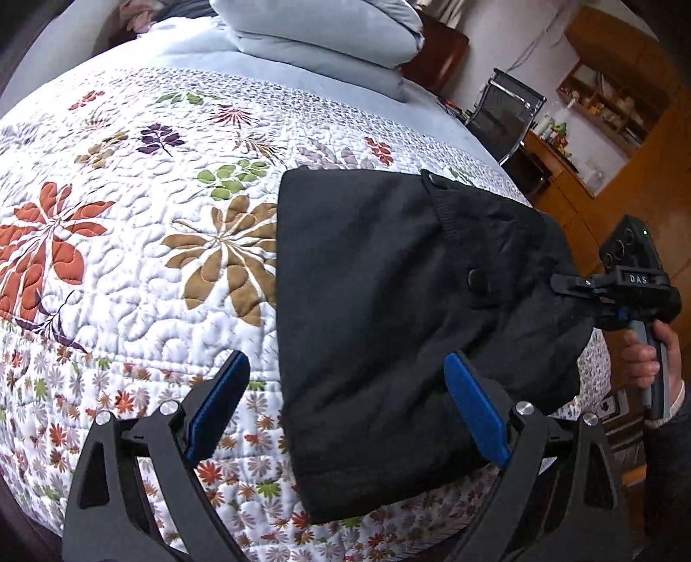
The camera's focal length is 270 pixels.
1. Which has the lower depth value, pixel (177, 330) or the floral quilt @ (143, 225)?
pixel (177, 330)
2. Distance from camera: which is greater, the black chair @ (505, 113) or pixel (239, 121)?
black chair @ (505, 113)
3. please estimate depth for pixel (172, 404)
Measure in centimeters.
6.6
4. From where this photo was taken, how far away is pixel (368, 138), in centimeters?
47.5
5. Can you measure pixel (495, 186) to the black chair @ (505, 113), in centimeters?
79.0
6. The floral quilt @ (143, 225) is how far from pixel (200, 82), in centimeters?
44.3
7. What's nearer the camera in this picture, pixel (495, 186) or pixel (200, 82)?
pixel (200, 82)
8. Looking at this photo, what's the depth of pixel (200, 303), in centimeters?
15.9
